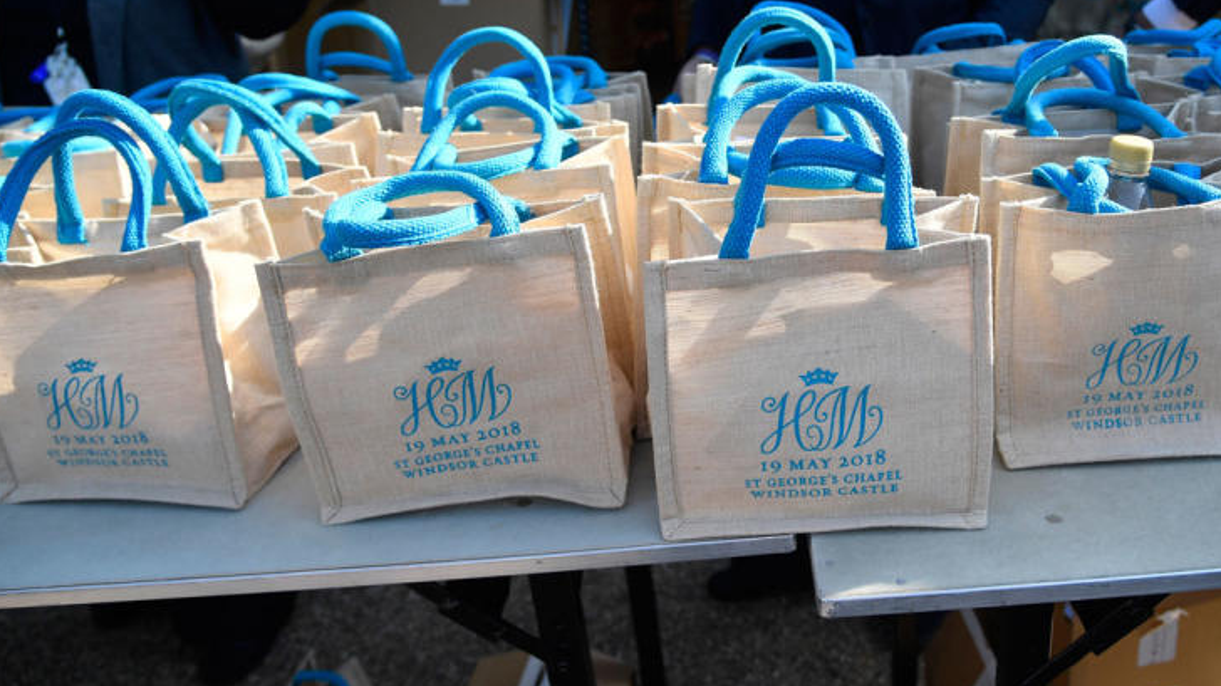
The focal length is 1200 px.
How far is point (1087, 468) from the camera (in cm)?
96.2
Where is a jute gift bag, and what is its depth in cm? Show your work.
Pixel: (822, 368)
Edges: (762, 532), (903, 136)
Apparent size = sqrt((903 - 762)^2 + (532 - 136)^2) = 420 px
True size ≈ 30.7 cm
Depth = focal length * true size / apparent size = 1200 * 30.7 / 420 = 87.7 cm
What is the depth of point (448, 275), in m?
0.892
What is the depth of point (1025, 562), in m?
0.878
